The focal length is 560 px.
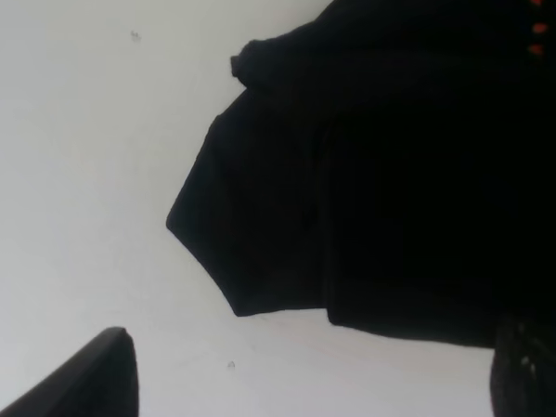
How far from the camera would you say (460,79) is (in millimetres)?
171

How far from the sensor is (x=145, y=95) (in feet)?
0.642

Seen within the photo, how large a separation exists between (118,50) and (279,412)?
13.8cm

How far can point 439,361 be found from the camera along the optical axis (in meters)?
0.207

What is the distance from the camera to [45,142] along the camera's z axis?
19.2cm

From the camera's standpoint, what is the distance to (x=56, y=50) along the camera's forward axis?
0.632ft

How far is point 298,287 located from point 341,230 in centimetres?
2.8

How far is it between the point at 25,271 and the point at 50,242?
0.012 metres

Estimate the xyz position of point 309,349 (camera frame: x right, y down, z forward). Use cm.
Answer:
(1.1, 5.0, 20.1)

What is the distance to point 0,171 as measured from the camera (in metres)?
0.190

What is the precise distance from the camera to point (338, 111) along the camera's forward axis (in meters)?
0.178

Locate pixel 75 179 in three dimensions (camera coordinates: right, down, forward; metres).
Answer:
(-0.068, -0.010, 0.193)

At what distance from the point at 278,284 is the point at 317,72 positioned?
0.237 ft

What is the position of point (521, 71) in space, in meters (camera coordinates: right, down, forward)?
(0.072, -0.041, 0.167)

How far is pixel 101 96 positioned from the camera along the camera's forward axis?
0.194 metres

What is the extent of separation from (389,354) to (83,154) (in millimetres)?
128

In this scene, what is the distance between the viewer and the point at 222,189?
0.194 m

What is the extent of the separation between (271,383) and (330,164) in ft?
0.265
